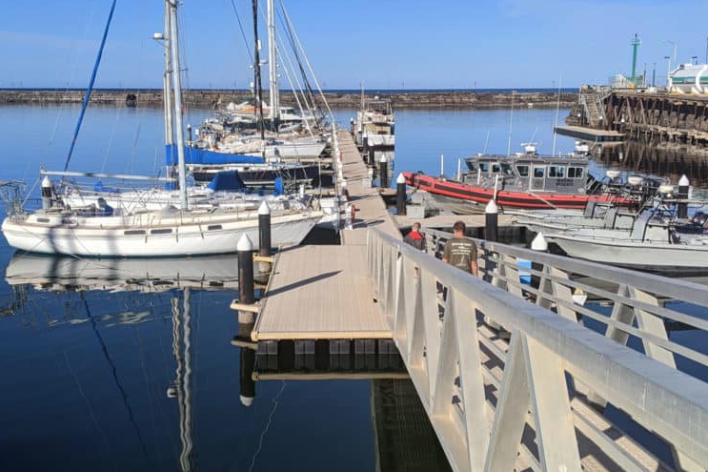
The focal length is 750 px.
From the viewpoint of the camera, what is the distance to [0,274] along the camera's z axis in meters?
21.9

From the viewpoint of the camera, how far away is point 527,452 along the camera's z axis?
14.1ft

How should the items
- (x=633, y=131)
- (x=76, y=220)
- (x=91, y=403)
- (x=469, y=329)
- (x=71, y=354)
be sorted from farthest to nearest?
(x=633, y=131), (x=76, y=220), (x=71, y=354), (x=91, y=403), (x=469, y=329)

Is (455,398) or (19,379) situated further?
(19,379)

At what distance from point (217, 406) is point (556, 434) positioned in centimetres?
996

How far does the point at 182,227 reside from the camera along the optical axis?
2270cm

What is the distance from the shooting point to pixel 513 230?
24.1 meters

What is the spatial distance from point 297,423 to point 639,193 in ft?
55.0

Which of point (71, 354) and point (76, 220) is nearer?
point (71, 354)

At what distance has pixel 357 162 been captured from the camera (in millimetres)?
40004

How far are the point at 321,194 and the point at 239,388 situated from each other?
1628 centimetres

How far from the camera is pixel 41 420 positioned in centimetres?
1191

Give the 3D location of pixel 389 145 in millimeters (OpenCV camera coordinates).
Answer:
(2183, -5567, 45945)

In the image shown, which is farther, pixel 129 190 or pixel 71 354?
pixel 129 190

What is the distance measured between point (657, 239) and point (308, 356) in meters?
12.5

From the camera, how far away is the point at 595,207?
24.0 meters

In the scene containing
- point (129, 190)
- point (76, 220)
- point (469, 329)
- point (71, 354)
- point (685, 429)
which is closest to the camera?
point (685, 429)

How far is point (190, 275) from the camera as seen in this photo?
21712mm

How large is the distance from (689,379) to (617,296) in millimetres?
3202

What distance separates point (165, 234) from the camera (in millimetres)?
22823

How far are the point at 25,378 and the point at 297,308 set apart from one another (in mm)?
5045

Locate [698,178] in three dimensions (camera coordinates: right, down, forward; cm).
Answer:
(2131, -353, 4522)

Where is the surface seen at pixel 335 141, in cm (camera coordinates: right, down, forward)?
(-90, -478, 3799)
